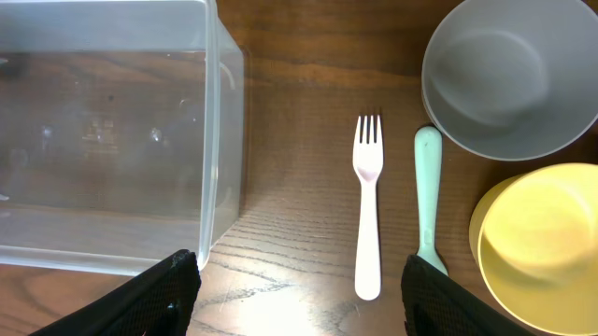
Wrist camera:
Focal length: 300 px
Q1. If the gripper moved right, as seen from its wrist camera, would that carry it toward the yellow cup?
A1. Yes

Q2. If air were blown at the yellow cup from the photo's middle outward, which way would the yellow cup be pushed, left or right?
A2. Right

